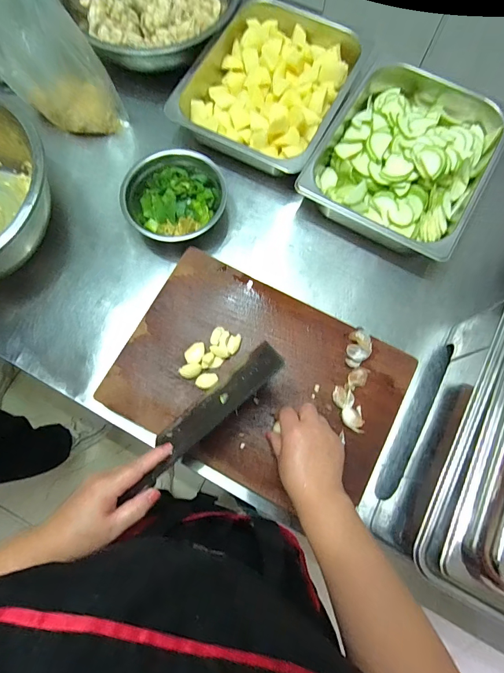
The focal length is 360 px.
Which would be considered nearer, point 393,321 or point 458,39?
point 393,321

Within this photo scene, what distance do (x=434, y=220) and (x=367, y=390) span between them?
0.30 m

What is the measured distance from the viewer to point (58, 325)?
1.880 feet

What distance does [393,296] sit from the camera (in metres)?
0.60

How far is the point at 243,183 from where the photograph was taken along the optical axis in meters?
0.64

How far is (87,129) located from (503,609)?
880 mm

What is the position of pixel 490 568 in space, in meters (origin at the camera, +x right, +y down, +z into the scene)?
(0.211, 0.205, 0.312)

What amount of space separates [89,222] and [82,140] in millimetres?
175

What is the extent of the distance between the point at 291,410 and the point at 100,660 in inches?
12.68

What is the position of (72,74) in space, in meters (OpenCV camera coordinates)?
(-0.292, -0.425, 0.591)

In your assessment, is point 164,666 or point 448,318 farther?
point 448,318

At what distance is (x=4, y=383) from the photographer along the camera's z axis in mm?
1267

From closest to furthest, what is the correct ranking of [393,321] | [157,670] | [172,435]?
[157,670], [172,435], [393,321]

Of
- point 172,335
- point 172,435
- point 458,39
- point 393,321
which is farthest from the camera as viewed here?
point 458,39

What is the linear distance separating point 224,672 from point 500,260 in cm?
67.9

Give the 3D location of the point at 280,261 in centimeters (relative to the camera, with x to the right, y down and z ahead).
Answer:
(4.9, -12.7, 61.3)

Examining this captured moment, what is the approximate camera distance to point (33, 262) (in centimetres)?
59.5

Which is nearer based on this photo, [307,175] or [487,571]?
[487,571]

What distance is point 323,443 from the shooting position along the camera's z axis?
42.0 cm

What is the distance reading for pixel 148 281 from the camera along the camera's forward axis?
59.1cm

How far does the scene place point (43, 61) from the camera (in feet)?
1.84

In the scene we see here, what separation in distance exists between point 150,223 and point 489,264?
572 millimetres

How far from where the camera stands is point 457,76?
4.195ft
